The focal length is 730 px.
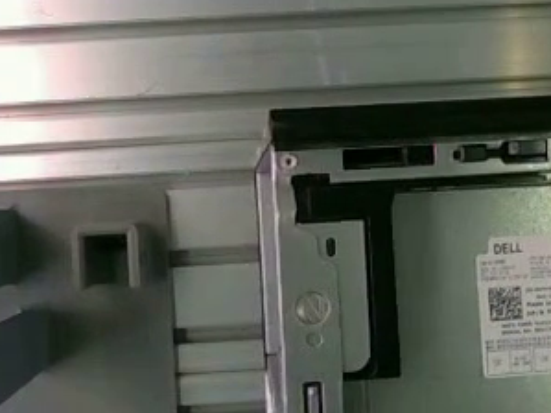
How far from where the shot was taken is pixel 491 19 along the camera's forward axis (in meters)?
0.385

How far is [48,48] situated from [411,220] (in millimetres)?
236

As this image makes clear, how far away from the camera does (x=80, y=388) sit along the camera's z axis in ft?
1.200

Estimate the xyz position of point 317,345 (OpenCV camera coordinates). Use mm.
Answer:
(12, 39, 207)

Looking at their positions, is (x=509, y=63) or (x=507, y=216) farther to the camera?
(x=509, y=63)

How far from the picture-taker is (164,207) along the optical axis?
37.1 centimetres

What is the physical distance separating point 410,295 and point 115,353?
7.71 inches

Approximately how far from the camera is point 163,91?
0.375m

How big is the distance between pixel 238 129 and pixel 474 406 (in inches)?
7.90

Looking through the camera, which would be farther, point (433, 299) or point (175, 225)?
point (175, 225)

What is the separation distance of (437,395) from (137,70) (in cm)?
23.3

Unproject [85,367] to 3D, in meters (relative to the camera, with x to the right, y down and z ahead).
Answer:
(-0.096, 0.081, 0.366)

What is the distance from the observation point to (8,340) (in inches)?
11.95

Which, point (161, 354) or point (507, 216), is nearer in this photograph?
point (507, 216)

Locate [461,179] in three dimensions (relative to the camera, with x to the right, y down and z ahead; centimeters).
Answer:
(5.5, -0.8, 21.7)

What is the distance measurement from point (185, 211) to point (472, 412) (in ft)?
0.641

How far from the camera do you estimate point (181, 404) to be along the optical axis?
37.4 centimetres

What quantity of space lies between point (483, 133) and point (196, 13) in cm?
20.9

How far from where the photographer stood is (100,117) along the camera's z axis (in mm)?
374

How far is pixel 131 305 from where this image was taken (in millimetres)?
368

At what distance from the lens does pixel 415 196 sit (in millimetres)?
221
